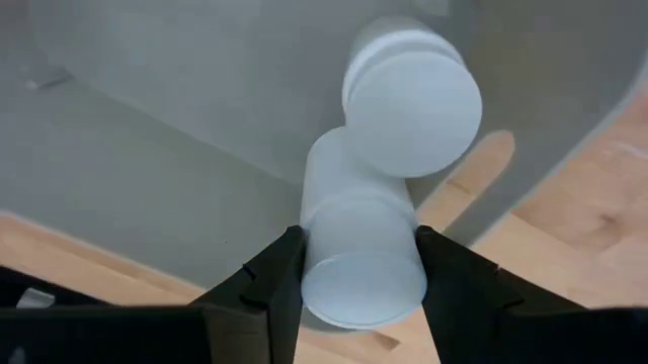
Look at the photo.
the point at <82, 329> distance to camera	3.5 cm
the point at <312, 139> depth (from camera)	18.1 cm
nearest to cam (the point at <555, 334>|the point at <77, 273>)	the point at <555, 334>
